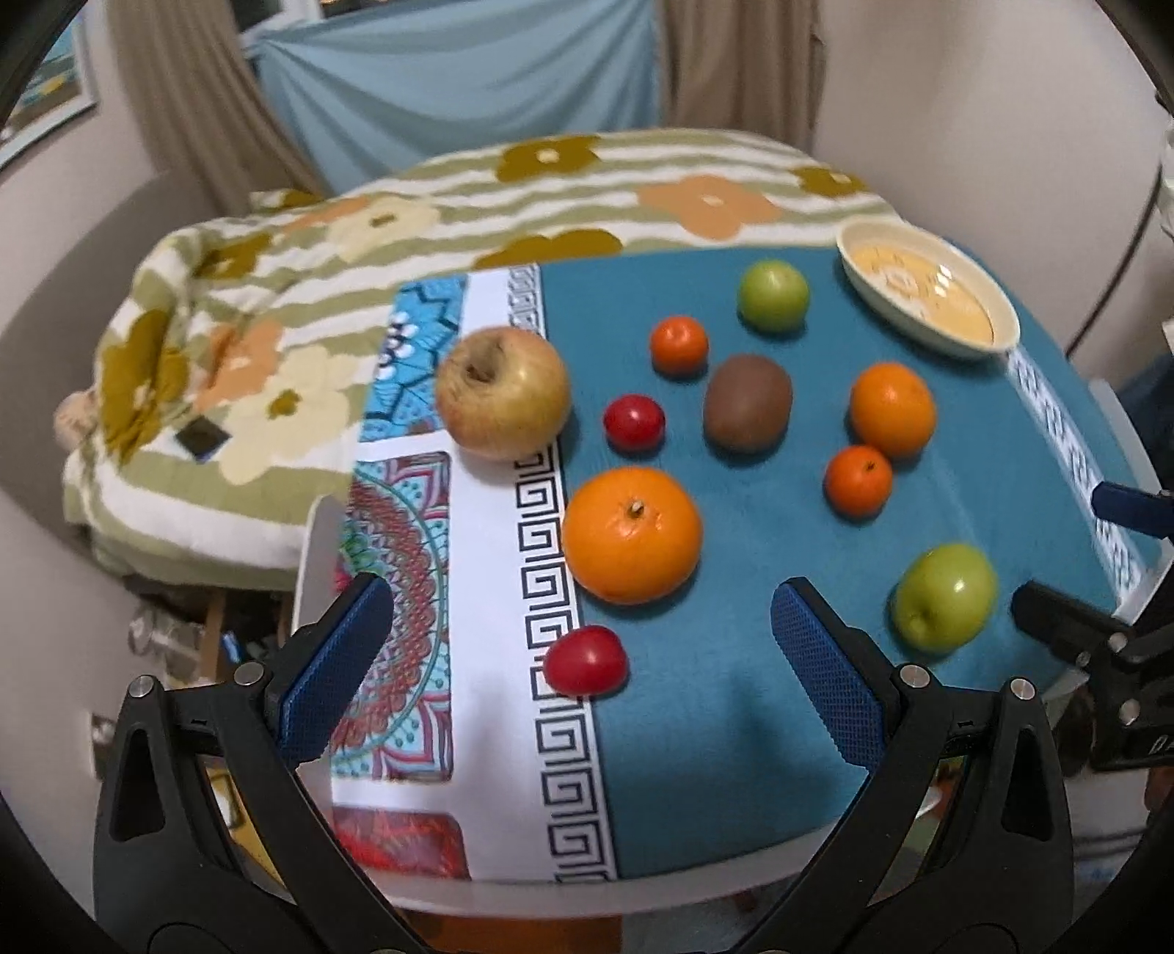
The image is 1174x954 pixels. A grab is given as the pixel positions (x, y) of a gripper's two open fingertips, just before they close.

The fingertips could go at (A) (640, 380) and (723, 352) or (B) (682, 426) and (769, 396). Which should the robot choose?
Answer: A

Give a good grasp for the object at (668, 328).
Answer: [[628, 389], [730, 341]]

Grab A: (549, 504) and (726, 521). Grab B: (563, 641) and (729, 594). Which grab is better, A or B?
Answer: A

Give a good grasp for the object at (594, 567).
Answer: [[541, 542], [723, 548]]

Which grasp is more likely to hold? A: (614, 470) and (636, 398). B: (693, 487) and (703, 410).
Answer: A

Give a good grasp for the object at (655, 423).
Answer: [[642, 392], [644, 484]]

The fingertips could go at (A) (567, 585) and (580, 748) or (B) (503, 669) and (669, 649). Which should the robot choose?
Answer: B

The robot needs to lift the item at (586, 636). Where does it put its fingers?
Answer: [[525, 622], [655, 707]]

